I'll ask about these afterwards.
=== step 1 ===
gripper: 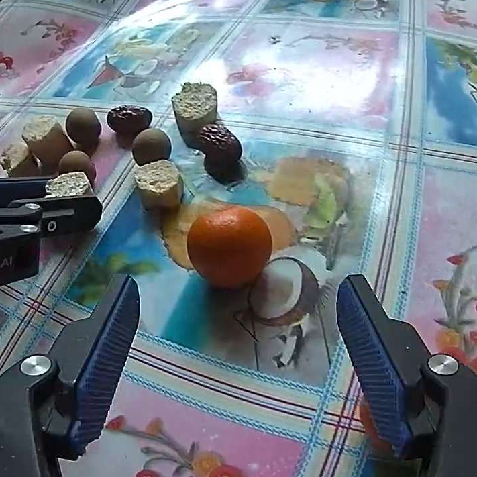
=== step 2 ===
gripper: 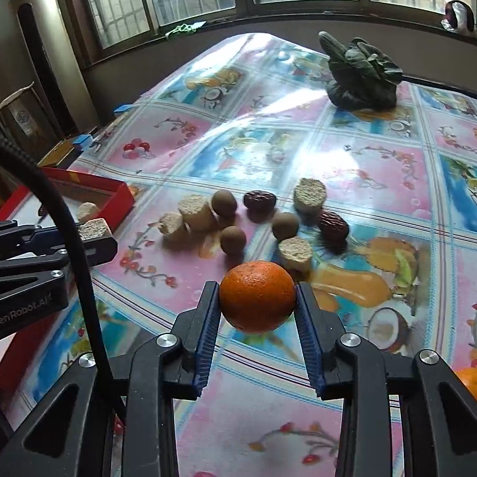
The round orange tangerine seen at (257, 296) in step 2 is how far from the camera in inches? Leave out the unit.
4.1

